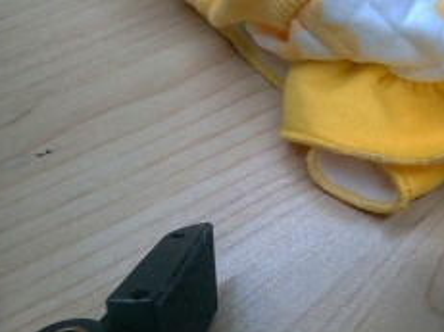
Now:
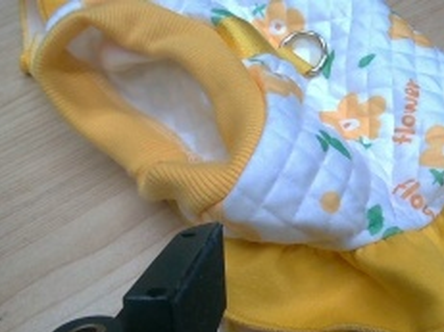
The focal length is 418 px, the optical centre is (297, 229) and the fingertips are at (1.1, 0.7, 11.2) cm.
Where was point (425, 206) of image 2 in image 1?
out of view
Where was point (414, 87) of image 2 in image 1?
out of view
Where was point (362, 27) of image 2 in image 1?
out of view
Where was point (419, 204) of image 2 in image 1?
out of view
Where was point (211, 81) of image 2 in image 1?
out of view
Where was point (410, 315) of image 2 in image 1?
out of view
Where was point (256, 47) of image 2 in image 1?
out of view
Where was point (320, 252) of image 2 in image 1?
[419, 86]
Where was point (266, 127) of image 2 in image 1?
out of view
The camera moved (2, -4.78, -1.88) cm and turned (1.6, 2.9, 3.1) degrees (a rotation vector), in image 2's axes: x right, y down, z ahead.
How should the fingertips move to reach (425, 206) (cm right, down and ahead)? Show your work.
Same point in image 1: out of view, so can't triangulate
Depth ≈ 14.9 cm
Right of the camera = (x - centre x) * depth / focal length = (425 - 297) * 14.9 / 418 = 4.6 cm
Down from the camera = (y - centre y) * depth / focal length = (206 - 229) * 14.9 / 418 = -0.8 cm
Offset = (right, down, depth) - fingertips = (4.6, -0.8, 14.9) - (1.1, 0.7, 11.2) = (3.5, -1.5, 3.7) cm
Would the fingertips close on that exact spot? no
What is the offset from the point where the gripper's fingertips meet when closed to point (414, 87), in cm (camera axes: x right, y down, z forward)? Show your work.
Same point in image 1: out of view, so can't triangulate
Depth ≈ 17.0 cm
Right of the camera = (x - centre x) * depth / focal length = (414 - 297) * 17.0 / 418 = 4.8 cm
Down from the camera = (y - centre y) * depth / focal length = (87 - 229) * 17.0 / 418 = -5.8 cm
Offset = (right, down, depth) - fingertips = (4.8, -5.8, 17.0) - (1.1, 0.7, 11.2) = (3.7, -6.5, 5.8) cm
Would the fingertips close on that exact spot? no
